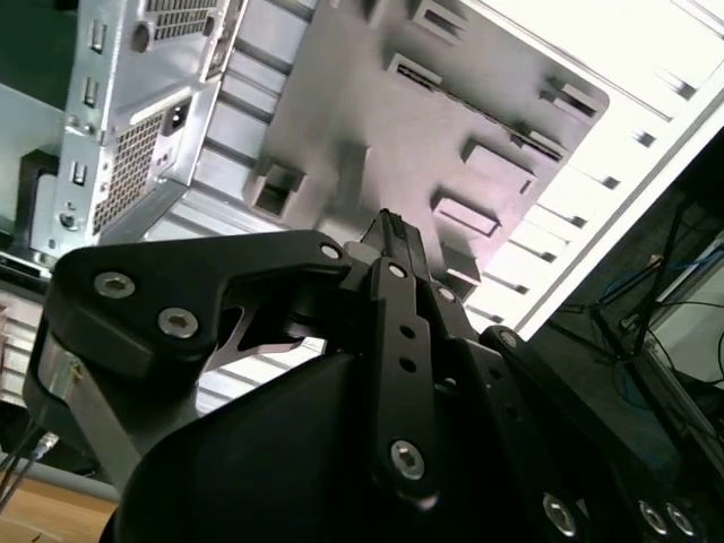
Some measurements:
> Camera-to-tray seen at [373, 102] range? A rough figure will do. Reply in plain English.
Close to 0.33 metres.
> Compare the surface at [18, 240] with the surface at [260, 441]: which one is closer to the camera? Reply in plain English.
That's the surface at [260, 441].
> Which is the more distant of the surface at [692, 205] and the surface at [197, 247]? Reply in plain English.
The surface at [692, 205] lies farther out.
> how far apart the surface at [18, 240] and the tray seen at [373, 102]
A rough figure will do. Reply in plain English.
About 0.24 metres, straight-line.
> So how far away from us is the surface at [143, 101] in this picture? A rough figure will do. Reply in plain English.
Somewhere near 0.21 metres.
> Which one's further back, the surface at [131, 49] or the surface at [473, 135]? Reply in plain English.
The surface at [473, 135] sits farther back.
